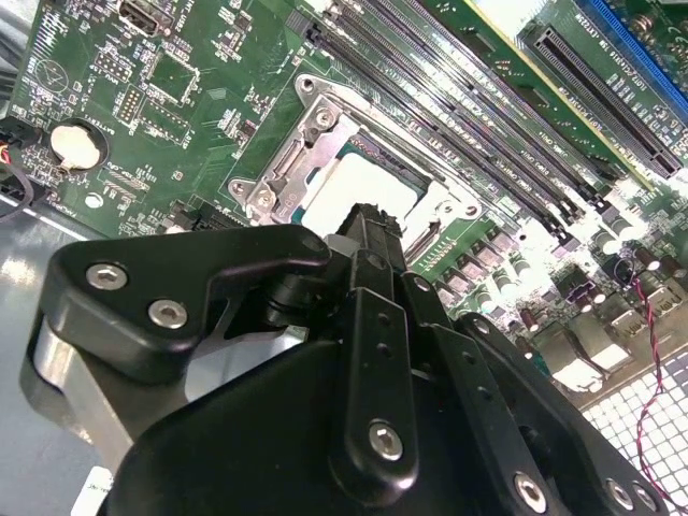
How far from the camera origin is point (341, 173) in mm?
186

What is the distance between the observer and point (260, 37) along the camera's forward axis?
0.535 ft

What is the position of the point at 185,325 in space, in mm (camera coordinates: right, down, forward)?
(-26, 11, 70)

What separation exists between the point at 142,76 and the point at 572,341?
0.247 meters

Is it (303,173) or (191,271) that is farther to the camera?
(303,173)

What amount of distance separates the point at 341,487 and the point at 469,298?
18.8cm

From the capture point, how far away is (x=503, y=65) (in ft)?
0.498

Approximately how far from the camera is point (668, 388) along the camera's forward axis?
0.203m

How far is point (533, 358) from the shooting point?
256 millimetres

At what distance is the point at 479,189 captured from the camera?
7.79 inches

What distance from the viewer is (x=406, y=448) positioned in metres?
0.063

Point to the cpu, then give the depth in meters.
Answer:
(344, 184), 0.188 meters

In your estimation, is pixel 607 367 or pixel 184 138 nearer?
pixel 184 138

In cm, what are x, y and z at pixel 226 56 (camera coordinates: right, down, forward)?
(-4.6, -7.9, 16.7)

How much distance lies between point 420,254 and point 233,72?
11.7cm

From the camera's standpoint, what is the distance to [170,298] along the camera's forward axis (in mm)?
73

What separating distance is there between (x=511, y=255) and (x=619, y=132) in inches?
2.86

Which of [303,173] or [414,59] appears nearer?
[414,59]
